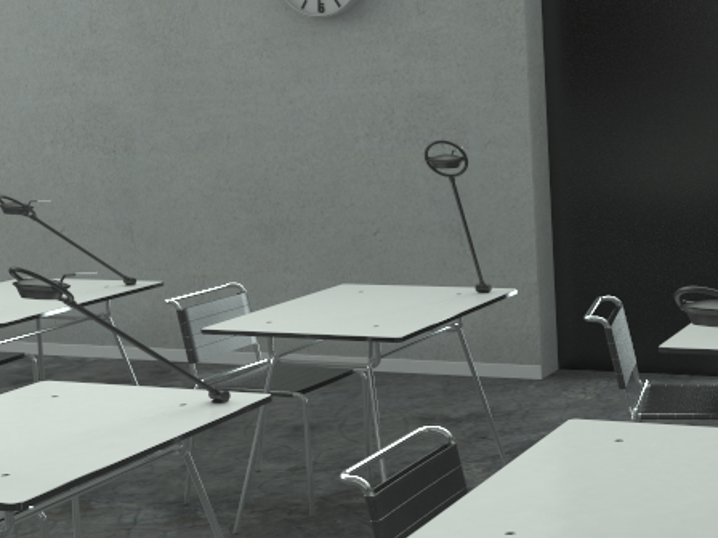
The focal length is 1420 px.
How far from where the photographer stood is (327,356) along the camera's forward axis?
6.93 meters

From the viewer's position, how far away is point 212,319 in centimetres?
494

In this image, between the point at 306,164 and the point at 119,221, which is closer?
the point at 306,164

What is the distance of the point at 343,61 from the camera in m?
6.62

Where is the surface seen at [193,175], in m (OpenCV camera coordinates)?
(-0.81, -0.47, 7.11)

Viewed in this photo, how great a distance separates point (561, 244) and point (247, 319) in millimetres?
2300

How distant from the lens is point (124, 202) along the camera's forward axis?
7.34 metres

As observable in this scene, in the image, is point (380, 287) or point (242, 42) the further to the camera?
point (242, 42)

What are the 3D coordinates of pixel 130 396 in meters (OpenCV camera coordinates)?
(-0.56, 0.31, 3.59)

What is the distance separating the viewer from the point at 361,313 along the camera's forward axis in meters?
4.60

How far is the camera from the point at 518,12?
619cm

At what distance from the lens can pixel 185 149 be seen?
7.11 metres

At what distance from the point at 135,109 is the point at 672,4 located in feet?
9.02

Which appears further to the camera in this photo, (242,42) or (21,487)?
(242,42)

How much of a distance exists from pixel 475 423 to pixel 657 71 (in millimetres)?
1767

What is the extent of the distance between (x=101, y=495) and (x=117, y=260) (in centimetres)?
249

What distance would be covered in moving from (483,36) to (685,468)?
153 inches

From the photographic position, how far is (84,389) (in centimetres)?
370

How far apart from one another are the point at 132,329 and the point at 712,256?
3015 mm

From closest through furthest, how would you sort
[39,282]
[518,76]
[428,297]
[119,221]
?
[39,282] → [428,297] → [518,76] → [119,221]

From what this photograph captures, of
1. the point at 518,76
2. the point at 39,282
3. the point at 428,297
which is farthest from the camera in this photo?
the point at 518,76

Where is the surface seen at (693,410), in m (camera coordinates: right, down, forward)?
(0.97, 0.41, 4.07)

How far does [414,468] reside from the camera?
9.18ft
